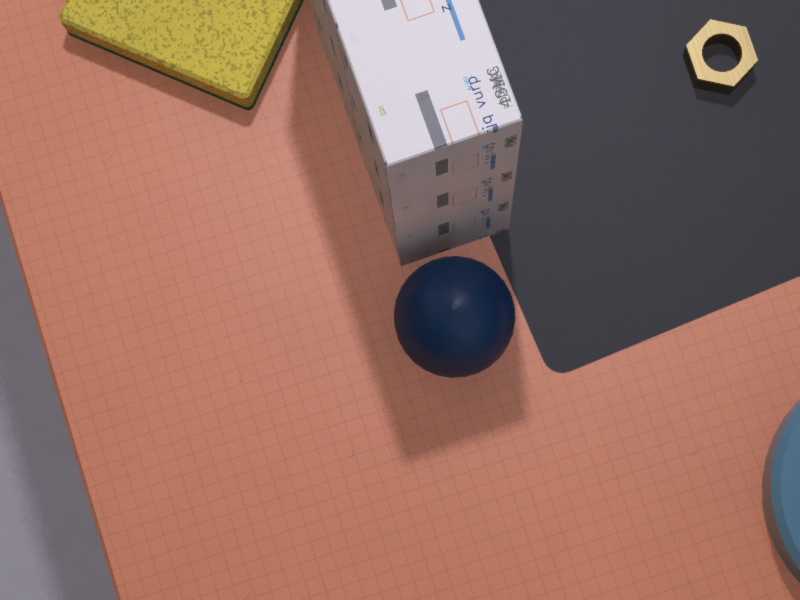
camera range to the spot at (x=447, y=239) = 0.947 meters
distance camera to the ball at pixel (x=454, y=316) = 0.908 meters
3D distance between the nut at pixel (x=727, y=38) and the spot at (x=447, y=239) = 0.181 meters
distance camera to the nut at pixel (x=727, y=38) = 0.978 meters
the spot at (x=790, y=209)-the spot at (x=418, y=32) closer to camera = the spot at (x=418, y=32)
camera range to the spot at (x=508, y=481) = 0.953 meters
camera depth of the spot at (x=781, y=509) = 0.913 meters
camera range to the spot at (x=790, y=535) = 0.910 meters
